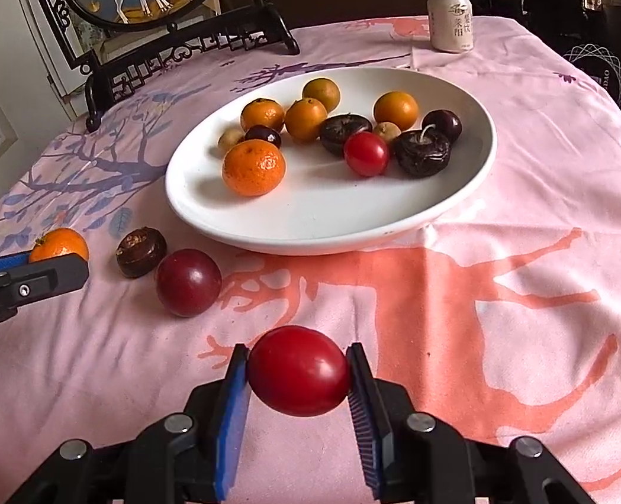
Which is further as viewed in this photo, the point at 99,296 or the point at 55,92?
the point at 55,92

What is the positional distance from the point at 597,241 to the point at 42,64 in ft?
5.774

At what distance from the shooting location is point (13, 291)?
11.6 cm

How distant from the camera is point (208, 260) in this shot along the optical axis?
20.7 centimetres

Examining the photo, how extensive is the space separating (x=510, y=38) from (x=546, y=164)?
14.80 inches

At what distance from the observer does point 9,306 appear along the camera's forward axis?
11.5 centimetres

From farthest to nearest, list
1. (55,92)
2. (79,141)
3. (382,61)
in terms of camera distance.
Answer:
(55,92) → (79,141) → (382,61)

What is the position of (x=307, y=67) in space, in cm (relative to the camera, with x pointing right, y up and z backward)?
(-0.3, 25.8, -46.2)

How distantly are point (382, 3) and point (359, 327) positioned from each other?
118.3cm

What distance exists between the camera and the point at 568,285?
0.165 meters

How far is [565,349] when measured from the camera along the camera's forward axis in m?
0.143

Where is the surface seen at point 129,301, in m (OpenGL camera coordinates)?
(-0.125, -0.034, -0.230)

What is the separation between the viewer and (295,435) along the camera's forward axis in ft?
0.496

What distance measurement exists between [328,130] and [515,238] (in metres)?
0.158

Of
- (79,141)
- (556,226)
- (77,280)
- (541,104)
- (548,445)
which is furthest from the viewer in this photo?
(79,141)

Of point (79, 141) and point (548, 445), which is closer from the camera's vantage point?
point (548, 445)

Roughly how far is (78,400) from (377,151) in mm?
254

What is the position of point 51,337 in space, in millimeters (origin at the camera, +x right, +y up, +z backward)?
(-196, -64, -220)

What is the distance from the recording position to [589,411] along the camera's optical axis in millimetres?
119

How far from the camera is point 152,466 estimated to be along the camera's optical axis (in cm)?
5.8

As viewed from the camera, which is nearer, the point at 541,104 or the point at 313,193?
the point at 313,193

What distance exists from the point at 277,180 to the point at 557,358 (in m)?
0.208

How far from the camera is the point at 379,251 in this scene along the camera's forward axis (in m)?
0.216
